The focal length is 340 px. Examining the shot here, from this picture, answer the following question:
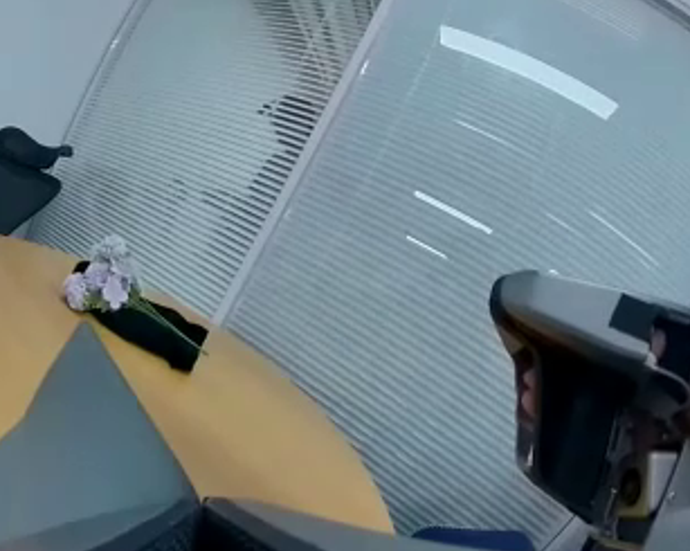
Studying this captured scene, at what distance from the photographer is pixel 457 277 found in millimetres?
891

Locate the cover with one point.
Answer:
(82, 453)

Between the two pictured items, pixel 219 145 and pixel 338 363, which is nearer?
pixel 338 363

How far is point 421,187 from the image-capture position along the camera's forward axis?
3.065 feet

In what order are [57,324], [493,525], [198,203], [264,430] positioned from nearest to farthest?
[57,324], [264,430], [493,525], [198,203]

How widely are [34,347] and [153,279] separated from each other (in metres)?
0.74

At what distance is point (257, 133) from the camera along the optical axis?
1012 mm

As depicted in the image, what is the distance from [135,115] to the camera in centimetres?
110.2

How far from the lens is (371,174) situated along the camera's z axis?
37.52 inches

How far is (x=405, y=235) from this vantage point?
92.1cm

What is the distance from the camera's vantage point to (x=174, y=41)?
3.720 ft

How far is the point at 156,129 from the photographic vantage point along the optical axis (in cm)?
107.6

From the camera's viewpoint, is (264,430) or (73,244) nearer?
(264,430)

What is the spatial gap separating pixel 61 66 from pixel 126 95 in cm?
38.4

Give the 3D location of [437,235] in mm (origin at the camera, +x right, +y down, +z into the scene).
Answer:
(232, -102, 912)

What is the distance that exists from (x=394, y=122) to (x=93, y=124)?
119.3cm

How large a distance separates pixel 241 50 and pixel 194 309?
2.999ft

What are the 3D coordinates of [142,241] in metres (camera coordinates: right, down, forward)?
(-0.666, -0.138, 1.010)
